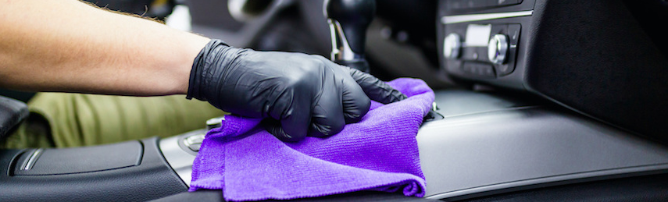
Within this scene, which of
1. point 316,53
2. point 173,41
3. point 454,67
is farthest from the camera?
point 316,53

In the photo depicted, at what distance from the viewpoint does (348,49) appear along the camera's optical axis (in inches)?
26.2

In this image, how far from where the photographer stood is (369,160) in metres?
0.44

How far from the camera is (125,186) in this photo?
18.0 inches

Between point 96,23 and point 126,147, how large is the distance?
162 mm

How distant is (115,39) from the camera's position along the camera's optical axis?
1.60 feet

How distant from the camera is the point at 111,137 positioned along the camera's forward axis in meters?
0.77

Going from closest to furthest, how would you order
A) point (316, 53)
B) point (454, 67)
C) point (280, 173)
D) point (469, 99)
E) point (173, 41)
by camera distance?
point (280, 173)
point (173, 41)
point (469, 99)
point (454, 67)
point (316, 53)

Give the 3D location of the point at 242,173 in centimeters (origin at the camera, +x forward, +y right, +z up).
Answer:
(41, -9, -7)

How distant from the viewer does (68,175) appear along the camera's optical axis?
46cm

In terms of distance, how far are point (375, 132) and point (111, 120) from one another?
1.80 feet

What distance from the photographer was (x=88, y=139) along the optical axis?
2.44ft

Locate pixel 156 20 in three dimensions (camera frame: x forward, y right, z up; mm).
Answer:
(578, -233, 106)

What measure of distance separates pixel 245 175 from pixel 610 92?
1.41ft

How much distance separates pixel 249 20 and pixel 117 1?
0.46 metres

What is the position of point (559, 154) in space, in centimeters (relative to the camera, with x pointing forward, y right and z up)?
(50, 26, -6)

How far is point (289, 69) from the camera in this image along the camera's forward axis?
1.52 feet

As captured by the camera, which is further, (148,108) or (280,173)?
(148,108)

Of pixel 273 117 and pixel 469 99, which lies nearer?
pixel 273 117

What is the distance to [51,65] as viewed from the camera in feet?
1.60

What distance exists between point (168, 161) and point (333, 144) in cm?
20

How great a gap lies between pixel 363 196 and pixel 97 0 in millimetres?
1436

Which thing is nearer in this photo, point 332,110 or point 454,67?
point 332,110
